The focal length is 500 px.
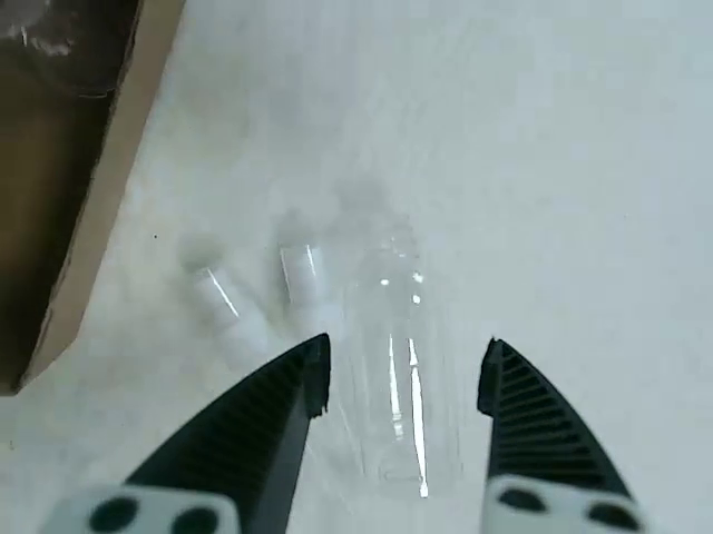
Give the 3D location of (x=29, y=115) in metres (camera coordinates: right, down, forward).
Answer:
(-0.129, -0.058, 0.191)

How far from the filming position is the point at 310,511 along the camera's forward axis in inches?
10.09

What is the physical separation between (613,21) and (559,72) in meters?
0.036

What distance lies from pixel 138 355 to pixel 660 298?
0.257 meters

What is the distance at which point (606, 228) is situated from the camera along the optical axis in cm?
24.9

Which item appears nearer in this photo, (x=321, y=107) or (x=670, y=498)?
(x=321, y=107)

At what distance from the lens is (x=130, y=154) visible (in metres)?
0.200

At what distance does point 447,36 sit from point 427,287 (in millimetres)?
111

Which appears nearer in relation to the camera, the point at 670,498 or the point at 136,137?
the point at 136,137

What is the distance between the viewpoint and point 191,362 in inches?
9.19

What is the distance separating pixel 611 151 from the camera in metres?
0.242

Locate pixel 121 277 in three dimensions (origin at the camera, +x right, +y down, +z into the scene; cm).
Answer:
(-10.7, 0.4, 21.9)

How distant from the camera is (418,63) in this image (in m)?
0.216

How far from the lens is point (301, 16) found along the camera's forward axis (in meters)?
0.206

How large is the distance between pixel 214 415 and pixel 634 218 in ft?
0.752

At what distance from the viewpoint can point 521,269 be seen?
0.792ft

